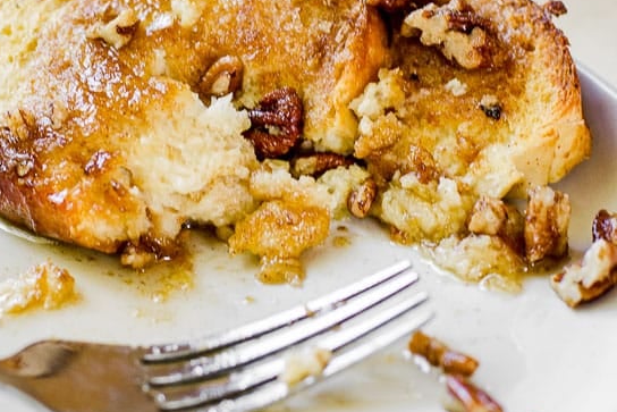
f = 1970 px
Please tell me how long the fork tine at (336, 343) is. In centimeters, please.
4 centimeters.
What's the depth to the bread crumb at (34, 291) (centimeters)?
33 centimeters.
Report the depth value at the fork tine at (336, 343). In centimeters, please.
31 centimeters.
